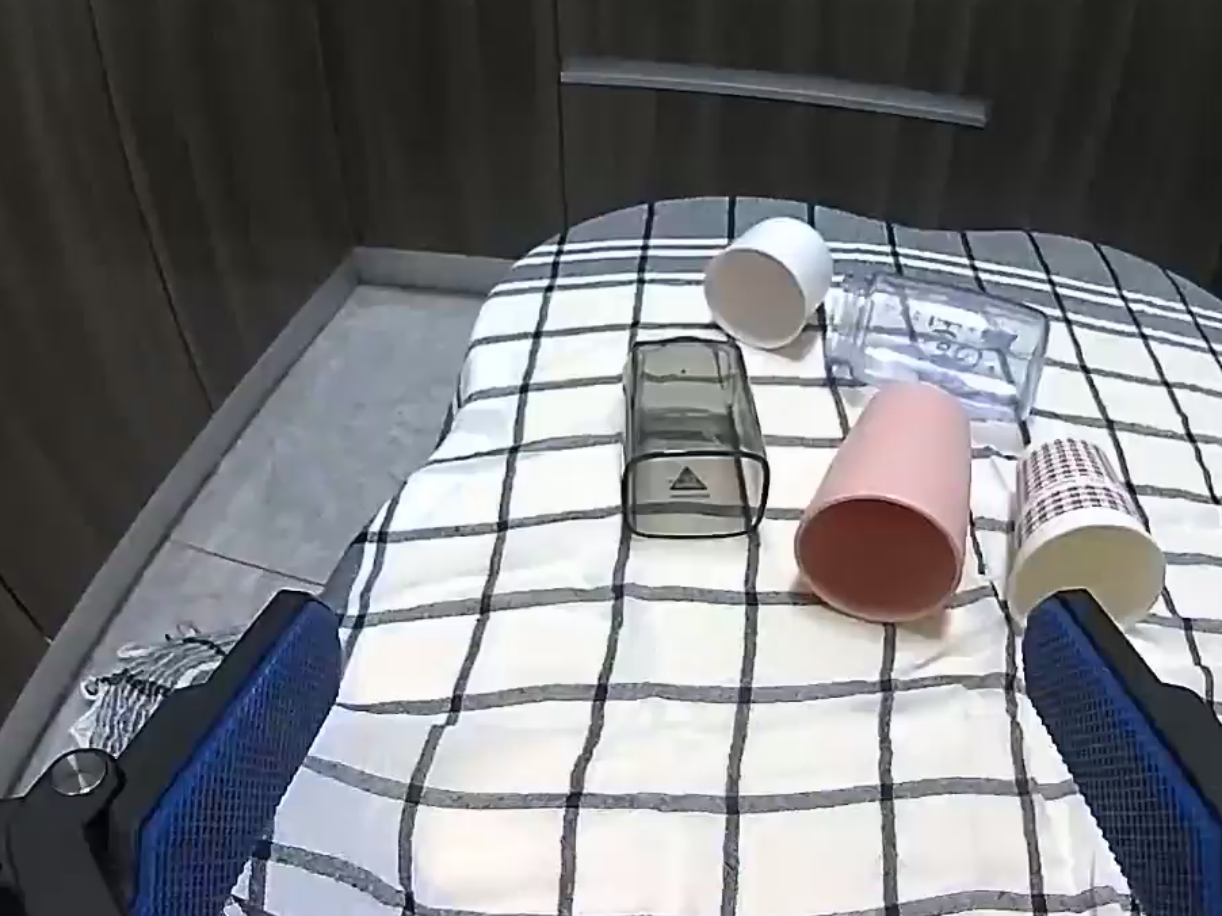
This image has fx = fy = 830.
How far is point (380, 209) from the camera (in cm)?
131.5
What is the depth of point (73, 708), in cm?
72.0
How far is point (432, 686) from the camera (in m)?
0.321
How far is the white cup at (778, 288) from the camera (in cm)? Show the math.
Physical span ≈ 6.5 cm
Edge pixels: (733, 243), (810, 319)
Span in the image = √((810 - 733)² + (319 - 243)²) = 108 px
Distance from the camera = focal length × physical span / span in the image = 830 × 6.5 / 108 = 50.0 cm
